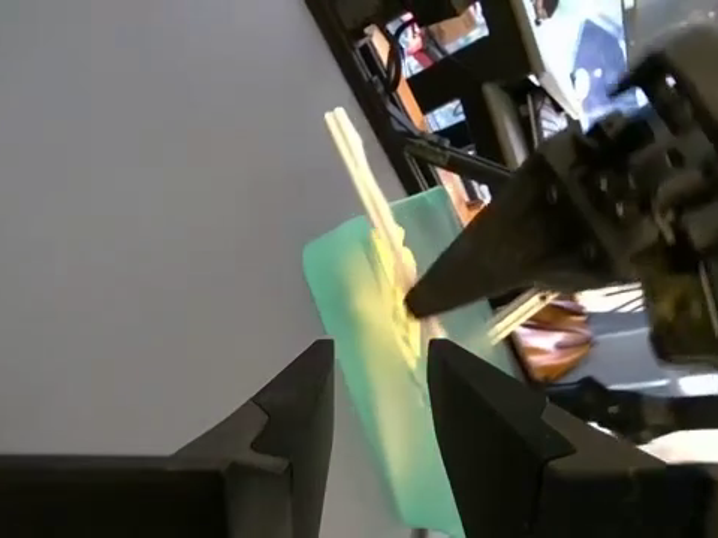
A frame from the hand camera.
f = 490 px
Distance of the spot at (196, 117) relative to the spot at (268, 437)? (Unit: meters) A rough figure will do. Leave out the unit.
0.30
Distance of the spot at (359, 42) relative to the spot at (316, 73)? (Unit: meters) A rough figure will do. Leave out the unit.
0.07
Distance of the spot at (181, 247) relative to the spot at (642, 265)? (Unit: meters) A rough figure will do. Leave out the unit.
0.23
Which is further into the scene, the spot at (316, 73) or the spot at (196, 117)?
spot at (316, 73)
